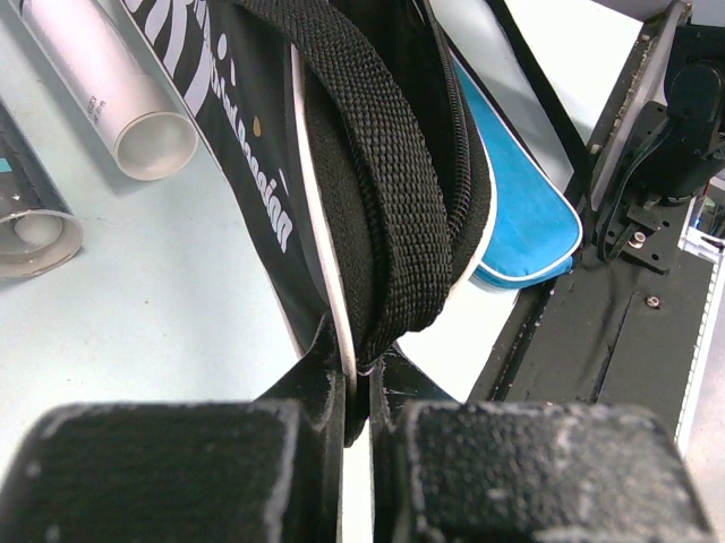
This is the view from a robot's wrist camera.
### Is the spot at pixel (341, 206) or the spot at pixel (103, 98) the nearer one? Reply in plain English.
That's the spot at pixel (341, 206).

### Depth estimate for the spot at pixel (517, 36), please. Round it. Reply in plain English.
Approximately 49 cm.

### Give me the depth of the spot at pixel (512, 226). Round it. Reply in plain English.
The spot at pixel (512, 226) sits about 36 cm away.

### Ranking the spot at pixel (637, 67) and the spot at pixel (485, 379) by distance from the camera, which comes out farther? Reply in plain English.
Probably the spot at pixel (637, 67).

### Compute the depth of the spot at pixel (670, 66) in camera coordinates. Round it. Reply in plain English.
Its depth is about 33 cm.

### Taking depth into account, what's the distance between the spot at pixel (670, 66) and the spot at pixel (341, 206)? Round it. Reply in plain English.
It comes to 35 cm.

